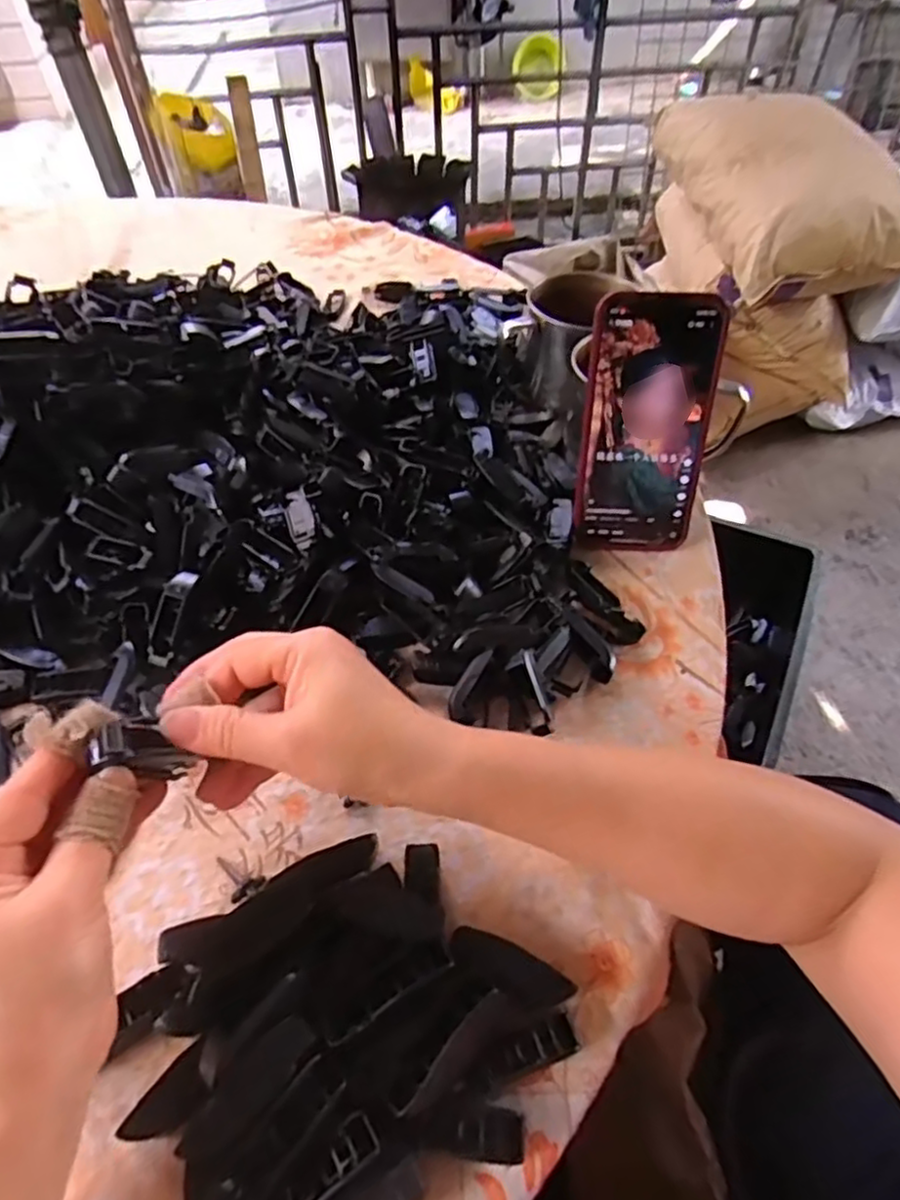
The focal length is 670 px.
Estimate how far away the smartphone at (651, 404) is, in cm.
42.4
